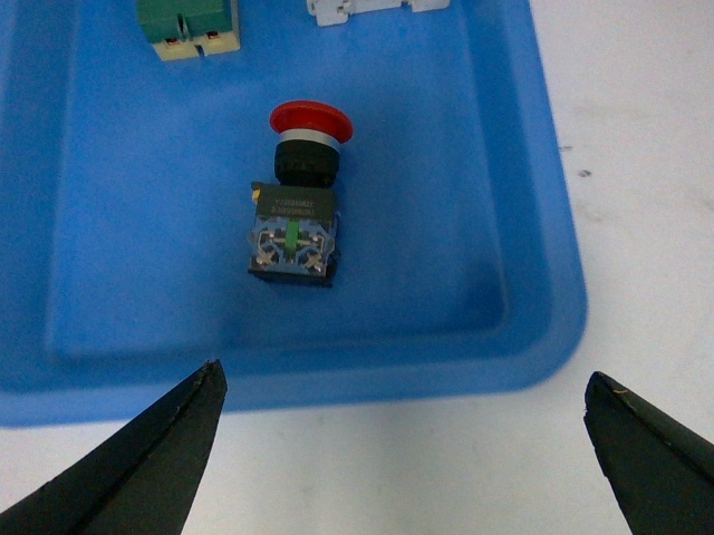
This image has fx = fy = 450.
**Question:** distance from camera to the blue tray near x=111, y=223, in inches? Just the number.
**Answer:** 8.5

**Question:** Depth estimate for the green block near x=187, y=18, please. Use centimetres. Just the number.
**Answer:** 20.6

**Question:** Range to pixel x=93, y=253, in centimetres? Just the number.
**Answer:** 21.3

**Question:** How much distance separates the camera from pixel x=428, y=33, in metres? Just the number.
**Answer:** 0.236

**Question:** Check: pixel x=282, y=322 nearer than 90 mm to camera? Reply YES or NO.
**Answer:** NO

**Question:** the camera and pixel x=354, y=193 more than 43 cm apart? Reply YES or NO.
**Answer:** NO

